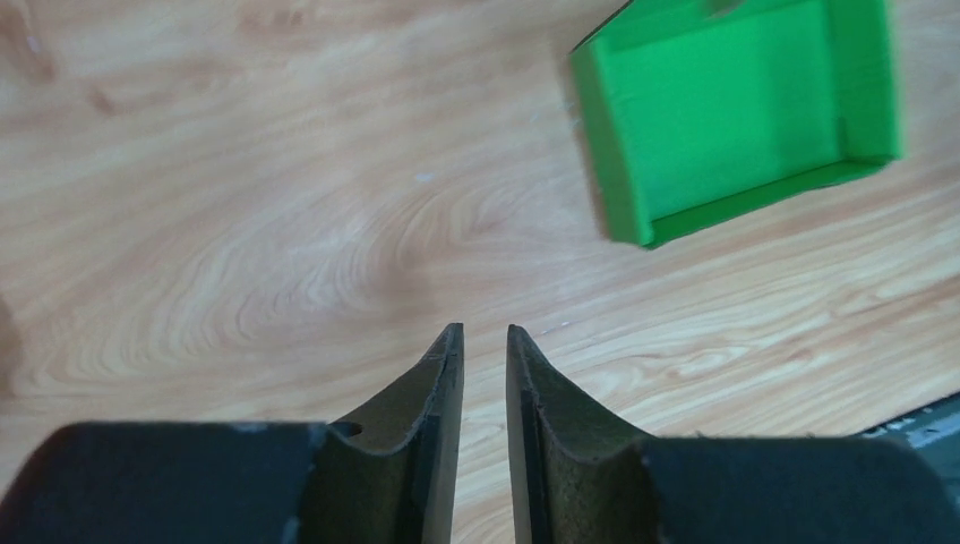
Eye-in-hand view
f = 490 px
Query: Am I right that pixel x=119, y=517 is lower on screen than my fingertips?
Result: yes
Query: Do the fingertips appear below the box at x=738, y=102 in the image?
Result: yes
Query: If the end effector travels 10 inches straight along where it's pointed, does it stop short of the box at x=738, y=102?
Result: no
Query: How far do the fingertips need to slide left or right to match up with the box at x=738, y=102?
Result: right: 4.5 inches
